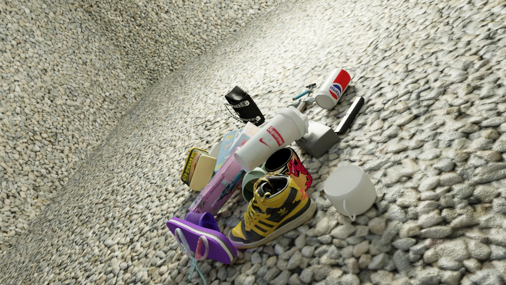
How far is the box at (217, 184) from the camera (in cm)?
103.4
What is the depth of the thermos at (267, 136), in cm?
98.2
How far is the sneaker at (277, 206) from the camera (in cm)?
85.0
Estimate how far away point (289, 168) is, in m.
0.89
